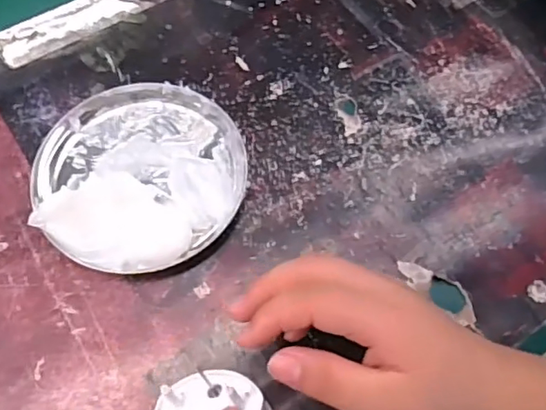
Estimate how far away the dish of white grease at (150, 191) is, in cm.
33.9
